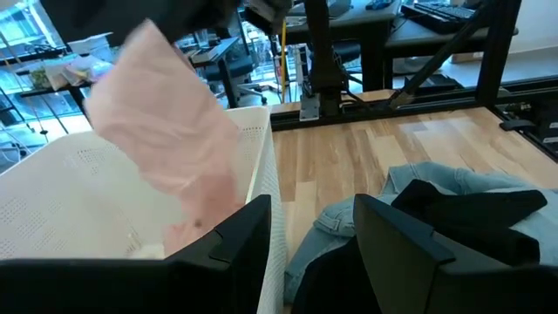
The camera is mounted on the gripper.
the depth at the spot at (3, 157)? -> 297.7 cm
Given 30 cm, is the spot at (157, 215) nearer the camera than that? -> Nope
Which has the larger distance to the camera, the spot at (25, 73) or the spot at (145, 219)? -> The spot at (25, 73)
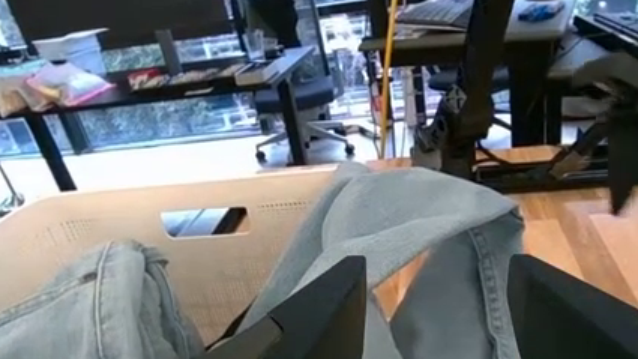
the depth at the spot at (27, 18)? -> 341.2 cm
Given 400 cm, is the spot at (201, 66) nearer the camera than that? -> Yep
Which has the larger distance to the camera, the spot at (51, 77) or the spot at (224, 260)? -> The spot at (51, 77)
